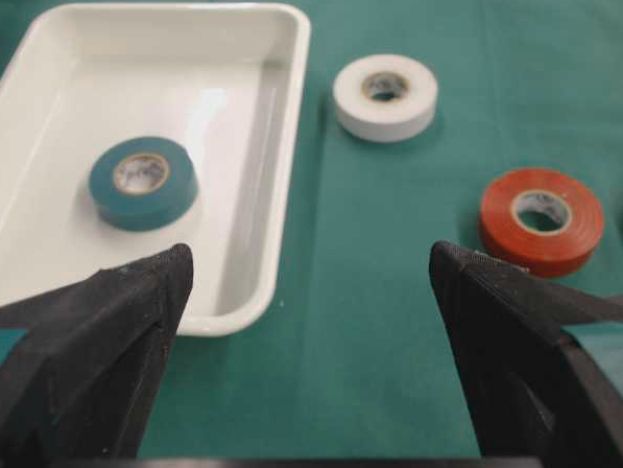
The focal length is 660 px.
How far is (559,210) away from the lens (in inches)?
16.64

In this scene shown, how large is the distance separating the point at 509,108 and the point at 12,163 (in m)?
0.371

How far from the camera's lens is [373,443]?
0.356 meters

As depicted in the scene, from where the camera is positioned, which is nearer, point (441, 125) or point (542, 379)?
point (542, 379)

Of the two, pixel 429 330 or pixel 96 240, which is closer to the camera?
pixel 429 330

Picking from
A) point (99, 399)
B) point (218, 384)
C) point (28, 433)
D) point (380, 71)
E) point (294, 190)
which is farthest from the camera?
point (380, 71)

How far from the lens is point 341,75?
50.6 centimetres

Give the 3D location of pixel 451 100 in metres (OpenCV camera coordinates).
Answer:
(0.107, -0.102, 0.510)

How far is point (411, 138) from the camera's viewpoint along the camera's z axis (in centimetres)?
48.9

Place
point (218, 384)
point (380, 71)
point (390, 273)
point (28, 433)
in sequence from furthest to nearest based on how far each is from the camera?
point (380, 71), point (390, 273), point (218, 384), point (28, 433)

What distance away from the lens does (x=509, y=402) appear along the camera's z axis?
0.416ft

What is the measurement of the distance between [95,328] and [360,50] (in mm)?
482

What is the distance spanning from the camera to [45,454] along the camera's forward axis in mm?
90

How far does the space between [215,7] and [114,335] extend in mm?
459

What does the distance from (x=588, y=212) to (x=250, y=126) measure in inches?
9.64

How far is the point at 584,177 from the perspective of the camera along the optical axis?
459 mm

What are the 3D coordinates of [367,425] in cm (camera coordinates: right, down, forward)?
(3.1, 10.4, 36.2)

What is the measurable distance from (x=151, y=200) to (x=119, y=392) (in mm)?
319

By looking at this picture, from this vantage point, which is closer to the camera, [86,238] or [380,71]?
[86,238]

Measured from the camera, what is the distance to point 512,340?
0.378ft

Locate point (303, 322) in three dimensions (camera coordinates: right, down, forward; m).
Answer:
(-0.005, 0.053, 0.401)

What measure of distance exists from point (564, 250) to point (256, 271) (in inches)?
7.27

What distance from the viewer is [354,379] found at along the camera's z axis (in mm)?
378
